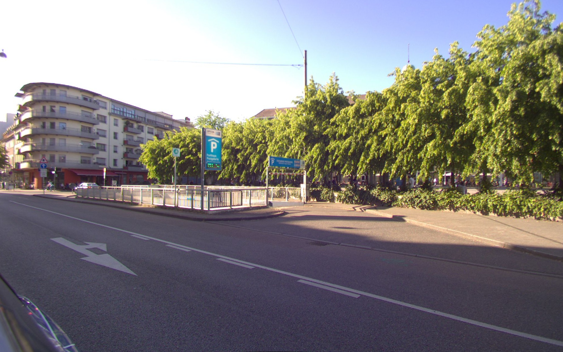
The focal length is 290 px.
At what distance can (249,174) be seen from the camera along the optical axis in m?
28.4

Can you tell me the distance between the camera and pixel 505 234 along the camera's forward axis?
809 centimetres

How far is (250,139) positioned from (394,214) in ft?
56.3

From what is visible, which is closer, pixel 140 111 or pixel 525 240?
pixel 525 240

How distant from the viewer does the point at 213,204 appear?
13.5m

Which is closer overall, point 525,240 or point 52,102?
point 525,240

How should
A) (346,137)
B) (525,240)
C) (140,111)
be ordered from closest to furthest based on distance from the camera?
1. (525,240)
2. (346,137)
3. (140,111)

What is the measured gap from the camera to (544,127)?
394 inches

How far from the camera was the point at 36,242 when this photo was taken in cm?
719

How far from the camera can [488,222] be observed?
401 inches

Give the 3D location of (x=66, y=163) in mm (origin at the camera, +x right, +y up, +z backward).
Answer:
(-37741, 1964, -52416)

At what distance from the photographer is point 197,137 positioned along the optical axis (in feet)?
111

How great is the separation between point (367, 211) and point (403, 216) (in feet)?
9.16

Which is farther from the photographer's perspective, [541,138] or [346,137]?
[346,137]

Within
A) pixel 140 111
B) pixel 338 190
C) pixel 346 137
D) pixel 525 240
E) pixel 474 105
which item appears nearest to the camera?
pixel 525 240

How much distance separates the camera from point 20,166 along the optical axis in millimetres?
54039

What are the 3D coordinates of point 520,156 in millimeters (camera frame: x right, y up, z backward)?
(8939, 668, -10758)

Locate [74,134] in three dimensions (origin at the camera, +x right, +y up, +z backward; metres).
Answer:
(-36.31, 7.11, -52.41)

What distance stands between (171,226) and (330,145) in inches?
461

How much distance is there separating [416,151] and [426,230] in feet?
19.9

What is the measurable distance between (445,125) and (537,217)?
4.74 metres

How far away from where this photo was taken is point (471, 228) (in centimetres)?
923

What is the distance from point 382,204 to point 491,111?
6.91 metres
